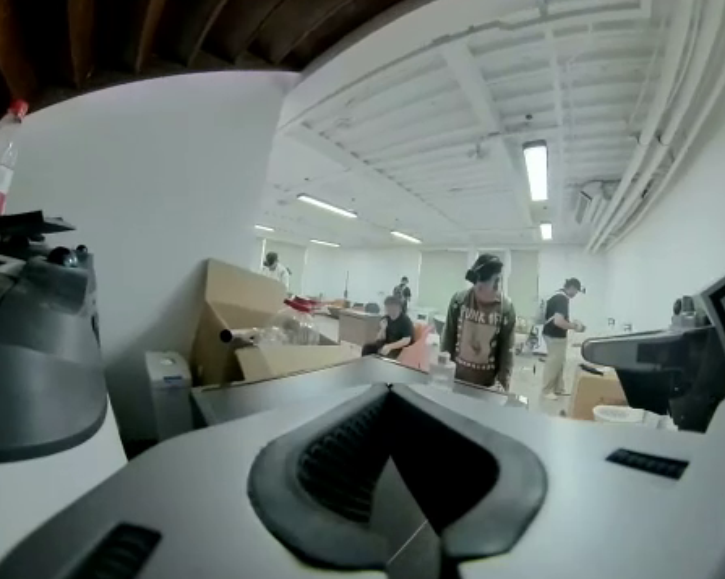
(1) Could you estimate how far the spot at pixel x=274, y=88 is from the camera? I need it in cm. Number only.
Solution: 131.0
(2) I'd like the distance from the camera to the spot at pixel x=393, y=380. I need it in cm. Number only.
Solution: 66.3
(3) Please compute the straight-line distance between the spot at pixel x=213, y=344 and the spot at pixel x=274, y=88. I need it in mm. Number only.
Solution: 1614
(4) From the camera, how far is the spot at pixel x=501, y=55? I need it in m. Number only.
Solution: 1.007
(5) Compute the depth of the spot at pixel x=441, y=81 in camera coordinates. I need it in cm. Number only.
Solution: 139.0
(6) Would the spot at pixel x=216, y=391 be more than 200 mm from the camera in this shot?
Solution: yes
